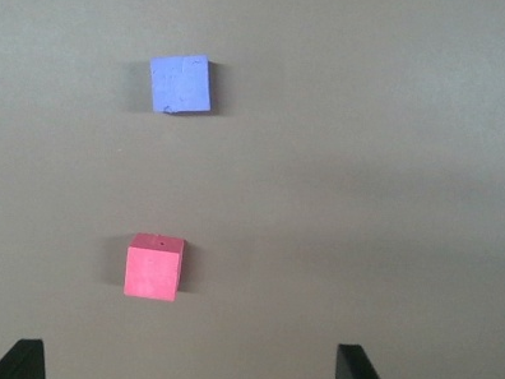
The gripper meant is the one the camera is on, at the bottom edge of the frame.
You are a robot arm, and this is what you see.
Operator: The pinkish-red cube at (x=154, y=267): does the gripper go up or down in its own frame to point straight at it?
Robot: In the gripper's frame, pointing straight at the pinkish-red cube at (x=154, y=267) requires the gripper to move down.
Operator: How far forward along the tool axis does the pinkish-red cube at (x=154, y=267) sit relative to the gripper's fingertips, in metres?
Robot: Estimated 0.403 metres.
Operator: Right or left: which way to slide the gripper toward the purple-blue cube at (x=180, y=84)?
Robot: Easy: left.
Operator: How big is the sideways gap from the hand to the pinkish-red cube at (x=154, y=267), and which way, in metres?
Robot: For the pinkish-red cube at (x=154, y=267): 0.068 metres to the left.
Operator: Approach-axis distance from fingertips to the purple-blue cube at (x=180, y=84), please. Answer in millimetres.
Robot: 387 millimetres from the fingertips.
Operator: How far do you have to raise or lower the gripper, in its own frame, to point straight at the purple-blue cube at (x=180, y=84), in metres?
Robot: The up/down move of the end effector in its own frame that lines it up with the purple-blue cube at (x=180, y=84) is 0.138 metres up.
